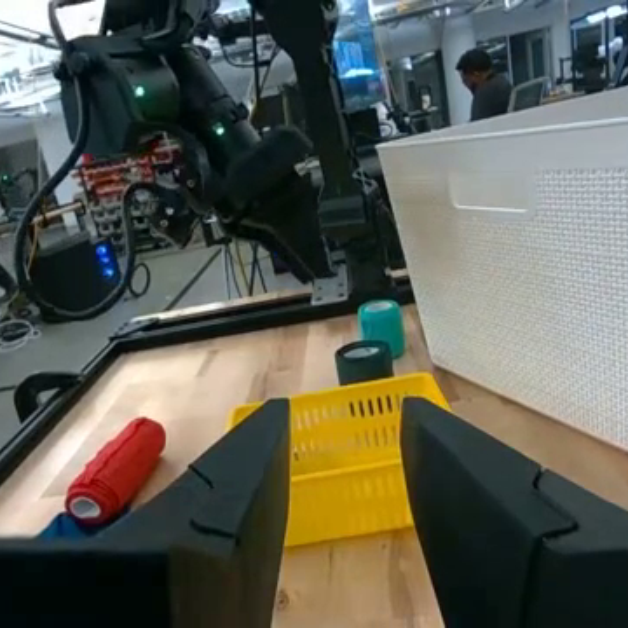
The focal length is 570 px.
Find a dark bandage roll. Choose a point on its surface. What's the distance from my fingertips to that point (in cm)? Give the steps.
Where the fingertips would meet: at (348, 418), depth ≈ 11.0 cm
Dark bandage roll: at (363, 358), depth ≈ 48.1 cm
Ahead = object depth - fingertip depth = 48.1 - 11.0 = 37.1 cm
Right of the fingertips ≈ 4.7 cm
Down from the fingertips ≈ 1.3 cm
Total distance = √(ahead² + right² + down²) = √(37.1² + 4.7² + 1.3²) = 37.4 cm
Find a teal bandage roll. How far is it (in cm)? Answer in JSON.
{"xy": [379, 314], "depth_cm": 59.3}
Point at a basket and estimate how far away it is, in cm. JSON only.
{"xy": [348, 503], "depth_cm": 33.6}
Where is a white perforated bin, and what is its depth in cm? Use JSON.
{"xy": [623, 217], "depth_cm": 29.2}
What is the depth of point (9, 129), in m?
4.697
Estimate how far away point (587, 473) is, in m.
0.354
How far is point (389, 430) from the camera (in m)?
0.426
